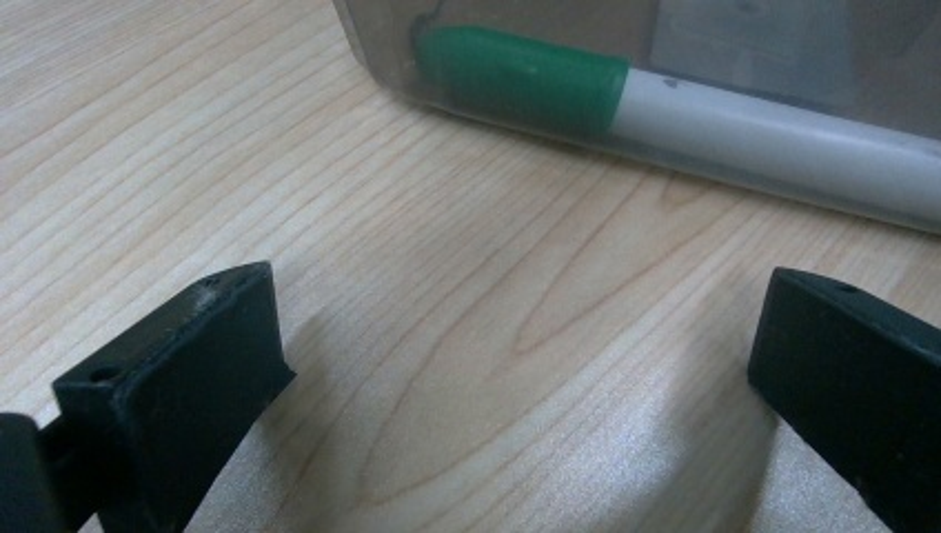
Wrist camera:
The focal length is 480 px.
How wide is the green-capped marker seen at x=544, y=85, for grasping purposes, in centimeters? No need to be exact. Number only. 2
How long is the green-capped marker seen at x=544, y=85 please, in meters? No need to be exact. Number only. 0.05
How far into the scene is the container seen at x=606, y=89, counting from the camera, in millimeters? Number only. 102
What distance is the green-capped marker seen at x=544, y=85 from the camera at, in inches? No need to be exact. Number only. 4
